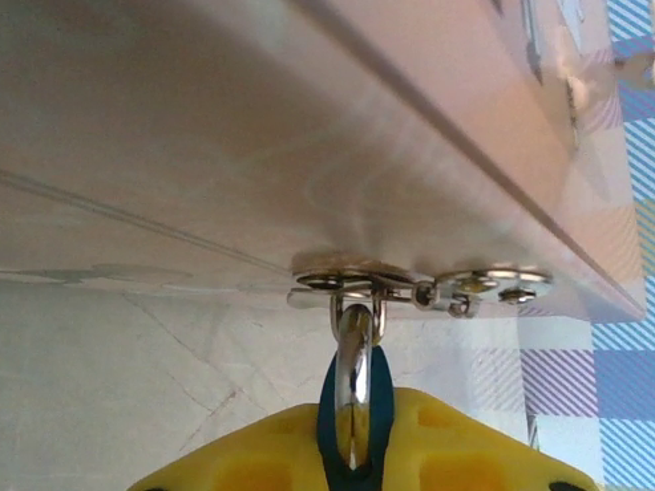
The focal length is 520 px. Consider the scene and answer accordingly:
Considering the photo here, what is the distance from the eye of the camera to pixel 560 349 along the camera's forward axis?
631 millimetres

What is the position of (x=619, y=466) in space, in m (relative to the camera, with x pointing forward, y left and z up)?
(0.623, -0.357, -0.271)

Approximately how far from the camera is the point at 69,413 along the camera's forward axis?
0.371ft

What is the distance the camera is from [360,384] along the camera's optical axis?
0.243ft

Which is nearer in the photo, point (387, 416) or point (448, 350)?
point (387, 416)

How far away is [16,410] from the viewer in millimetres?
103

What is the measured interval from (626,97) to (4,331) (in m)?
0.619

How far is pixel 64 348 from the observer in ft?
0.369

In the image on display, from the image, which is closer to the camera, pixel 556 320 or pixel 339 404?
pixel 339 404

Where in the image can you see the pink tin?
(267, 69)

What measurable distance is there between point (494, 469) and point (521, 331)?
0.627m

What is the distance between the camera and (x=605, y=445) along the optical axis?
0.627m

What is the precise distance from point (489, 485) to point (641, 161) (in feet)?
1.961

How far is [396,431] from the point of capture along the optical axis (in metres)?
0.076

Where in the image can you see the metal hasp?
(356,284)

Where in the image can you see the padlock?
[355, 390]

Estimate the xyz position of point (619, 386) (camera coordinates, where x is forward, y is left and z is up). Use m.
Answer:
(0.607, -0.349, -0.169)

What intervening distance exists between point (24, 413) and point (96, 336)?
0.021 meters

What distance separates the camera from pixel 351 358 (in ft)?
0.246

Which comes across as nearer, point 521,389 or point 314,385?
point 314,385
